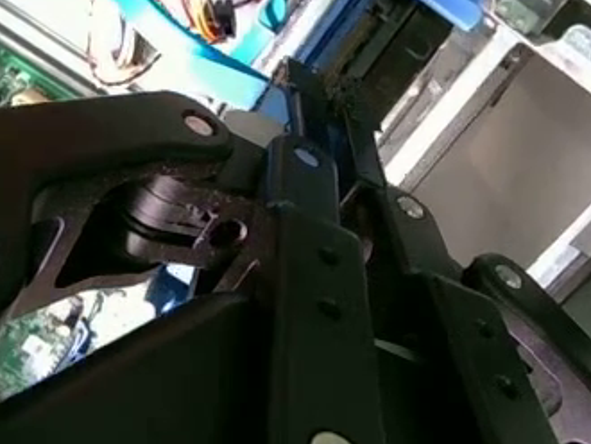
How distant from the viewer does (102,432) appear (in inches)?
2.56

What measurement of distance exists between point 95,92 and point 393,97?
0.623 feet

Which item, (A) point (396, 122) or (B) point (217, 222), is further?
(A) point (396, 122)

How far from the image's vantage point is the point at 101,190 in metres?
0.095

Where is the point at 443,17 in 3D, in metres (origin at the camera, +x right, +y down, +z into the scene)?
(0.034, -0.047, 0.161)

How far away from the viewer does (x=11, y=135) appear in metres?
0.086

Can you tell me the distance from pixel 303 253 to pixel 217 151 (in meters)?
0.028

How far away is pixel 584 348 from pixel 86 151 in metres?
0.081

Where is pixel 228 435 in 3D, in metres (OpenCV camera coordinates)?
(-0.007, 0.021, 0.071)

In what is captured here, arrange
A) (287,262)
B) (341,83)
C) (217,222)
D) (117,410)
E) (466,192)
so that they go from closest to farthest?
(117,410) < (287,262) < (217,222) < (341,83) < (466,192)

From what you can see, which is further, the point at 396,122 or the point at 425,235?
the point at 396,122

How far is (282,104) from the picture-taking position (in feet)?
0.484

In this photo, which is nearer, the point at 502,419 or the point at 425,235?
the point at 502,419

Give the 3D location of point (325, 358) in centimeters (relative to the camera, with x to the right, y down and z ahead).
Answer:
(0.3, 1.4, 7.6)

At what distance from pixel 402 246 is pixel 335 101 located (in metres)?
0.048

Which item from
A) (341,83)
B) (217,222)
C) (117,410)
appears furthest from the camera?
(341,83)

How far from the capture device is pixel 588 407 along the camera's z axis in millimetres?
103

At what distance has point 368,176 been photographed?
0.130 m

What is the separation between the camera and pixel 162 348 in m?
0.077

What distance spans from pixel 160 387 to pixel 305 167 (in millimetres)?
55

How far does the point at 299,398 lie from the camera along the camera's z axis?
0.069m

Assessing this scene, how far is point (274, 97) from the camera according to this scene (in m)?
0.150

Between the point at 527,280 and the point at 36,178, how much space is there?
3.29 inches
